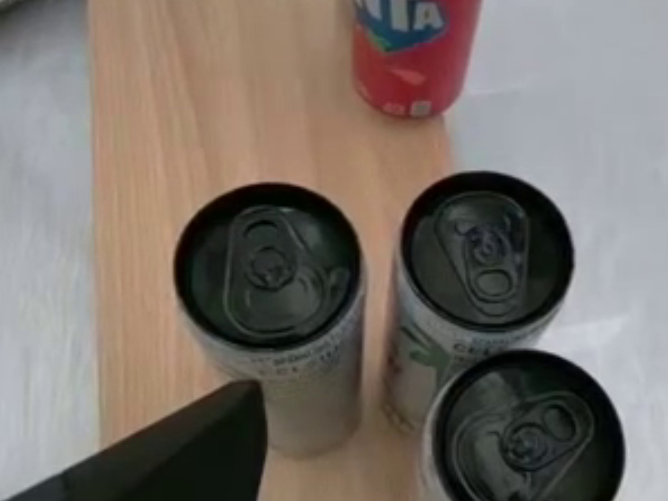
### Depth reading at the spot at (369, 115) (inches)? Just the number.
17.0

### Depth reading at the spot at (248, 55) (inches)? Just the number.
17.8

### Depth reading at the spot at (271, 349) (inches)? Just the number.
8.5

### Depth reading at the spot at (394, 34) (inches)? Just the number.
14.2

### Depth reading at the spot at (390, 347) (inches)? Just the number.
11.0

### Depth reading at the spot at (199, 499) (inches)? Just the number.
3.3

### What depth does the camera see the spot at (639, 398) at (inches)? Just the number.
15.6

